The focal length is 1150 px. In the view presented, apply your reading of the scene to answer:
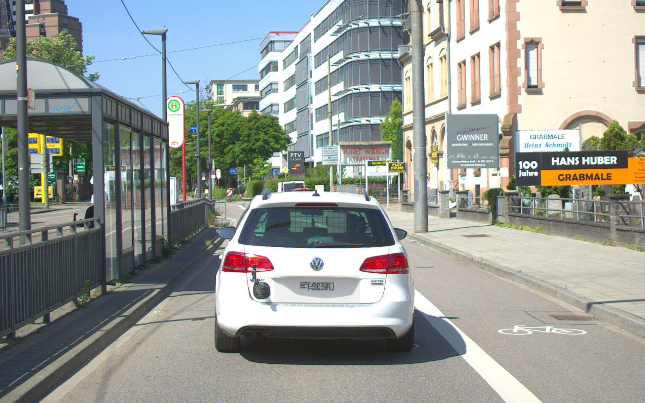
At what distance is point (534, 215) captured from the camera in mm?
31570

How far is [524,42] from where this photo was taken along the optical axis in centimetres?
4701

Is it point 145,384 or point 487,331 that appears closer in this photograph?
point 145,384

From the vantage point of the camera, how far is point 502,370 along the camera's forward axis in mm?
9509

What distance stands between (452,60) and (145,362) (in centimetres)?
5311

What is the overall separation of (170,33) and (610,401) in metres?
17.7

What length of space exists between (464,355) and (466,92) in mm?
48101

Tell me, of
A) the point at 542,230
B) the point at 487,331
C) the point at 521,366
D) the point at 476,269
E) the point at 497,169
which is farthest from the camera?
the point at 497,169

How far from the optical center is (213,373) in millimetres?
9295

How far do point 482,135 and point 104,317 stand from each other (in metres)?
36.8

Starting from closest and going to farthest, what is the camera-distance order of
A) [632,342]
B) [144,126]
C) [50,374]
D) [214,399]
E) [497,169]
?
[214,399] < [50,374] < [632,342] < [144,126] < [497,169]

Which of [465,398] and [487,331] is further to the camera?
[487,331]

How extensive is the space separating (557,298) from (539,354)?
17.6 ft

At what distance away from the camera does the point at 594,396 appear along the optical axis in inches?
331

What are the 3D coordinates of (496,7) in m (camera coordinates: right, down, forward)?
(7.78, -8.35, 50.82)

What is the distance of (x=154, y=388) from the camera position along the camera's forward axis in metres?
8.53

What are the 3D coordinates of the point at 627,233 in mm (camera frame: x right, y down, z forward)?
(6170, 729, 23162)

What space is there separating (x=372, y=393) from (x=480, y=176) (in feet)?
154

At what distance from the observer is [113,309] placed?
12977 mm

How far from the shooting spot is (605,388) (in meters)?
8.73

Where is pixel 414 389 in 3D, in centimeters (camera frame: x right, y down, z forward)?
(70, 142, 859)

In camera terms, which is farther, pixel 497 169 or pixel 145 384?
pixel 497 169

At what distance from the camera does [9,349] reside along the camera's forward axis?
9.88m
